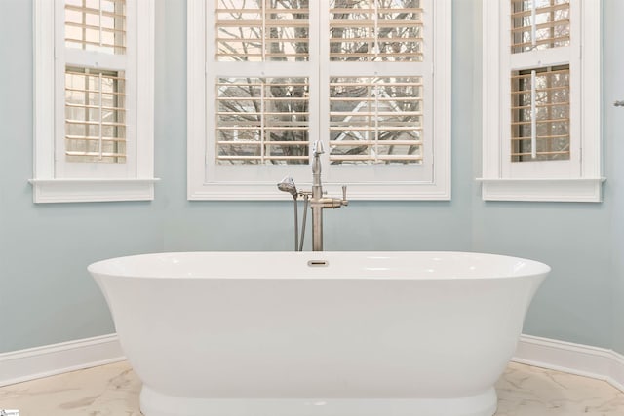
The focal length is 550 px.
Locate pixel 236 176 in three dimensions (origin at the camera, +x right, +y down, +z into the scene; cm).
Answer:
(-42, -17, 309)

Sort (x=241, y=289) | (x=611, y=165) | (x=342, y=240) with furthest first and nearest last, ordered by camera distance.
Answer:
(x=342, y=240) → (x=611, y=165) → (x=241, y=289)

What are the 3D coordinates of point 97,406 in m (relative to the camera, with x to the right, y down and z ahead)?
(-0.89, 0.83, 2.30)

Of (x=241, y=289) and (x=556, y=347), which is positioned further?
(x=556, y=347)

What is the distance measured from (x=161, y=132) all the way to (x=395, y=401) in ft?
6.15

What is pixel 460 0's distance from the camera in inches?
119

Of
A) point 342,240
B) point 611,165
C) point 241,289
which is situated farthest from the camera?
point 342,240

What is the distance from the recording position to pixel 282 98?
3061 millimetres

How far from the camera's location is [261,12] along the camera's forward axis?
9.93 feet

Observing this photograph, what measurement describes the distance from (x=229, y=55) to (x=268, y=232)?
100 cm

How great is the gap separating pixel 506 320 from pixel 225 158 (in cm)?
171

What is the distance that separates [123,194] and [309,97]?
1.13 meters

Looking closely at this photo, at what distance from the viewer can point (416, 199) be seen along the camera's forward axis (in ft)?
9.98

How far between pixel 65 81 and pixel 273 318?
1.65 meters

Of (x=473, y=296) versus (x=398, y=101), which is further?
(x=398, y=101)

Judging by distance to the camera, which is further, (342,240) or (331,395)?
(342,240)

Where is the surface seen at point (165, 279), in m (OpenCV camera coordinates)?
(-0.53, 0.26, 1.99)

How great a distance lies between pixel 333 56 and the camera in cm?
306

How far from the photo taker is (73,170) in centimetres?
278

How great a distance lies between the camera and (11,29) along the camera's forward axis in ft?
8.40

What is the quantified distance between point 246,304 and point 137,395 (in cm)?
81

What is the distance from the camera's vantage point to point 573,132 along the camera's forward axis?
271 cm

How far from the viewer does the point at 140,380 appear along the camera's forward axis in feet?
7.80
